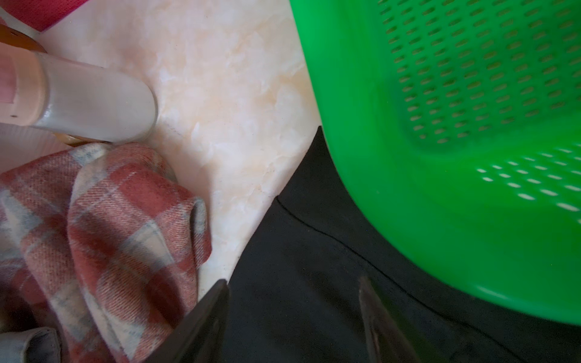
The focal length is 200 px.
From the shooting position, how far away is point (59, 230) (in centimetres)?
18.4

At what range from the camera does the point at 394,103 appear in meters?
0.147

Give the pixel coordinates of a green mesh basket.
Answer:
(441, 188)

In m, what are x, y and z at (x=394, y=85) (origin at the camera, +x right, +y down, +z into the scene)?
(0.075, -0.061, 0.147)

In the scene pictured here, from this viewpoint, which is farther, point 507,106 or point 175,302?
point 175,302

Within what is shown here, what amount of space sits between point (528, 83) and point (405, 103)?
6.7 centimetres

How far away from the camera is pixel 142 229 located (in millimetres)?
186

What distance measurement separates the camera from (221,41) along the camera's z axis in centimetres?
19.1

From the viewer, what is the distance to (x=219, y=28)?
0.191 meters

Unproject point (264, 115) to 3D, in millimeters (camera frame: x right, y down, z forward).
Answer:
(-24, -51, 182)

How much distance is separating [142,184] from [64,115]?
0.072m

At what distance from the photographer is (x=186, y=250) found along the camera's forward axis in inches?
7.12

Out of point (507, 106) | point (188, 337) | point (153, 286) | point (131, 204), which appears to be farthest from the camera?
point (153, 286)

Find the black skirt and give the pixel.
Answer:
(313, 298)

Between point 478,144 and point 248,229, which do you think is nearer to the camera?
point 478,144

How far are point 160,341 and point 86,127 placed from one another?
18.3 cm

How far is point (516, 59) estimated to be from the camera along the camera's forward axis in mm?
126

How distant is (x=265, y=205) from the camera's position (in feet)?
0.611

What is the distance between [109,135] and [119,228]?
81 mm
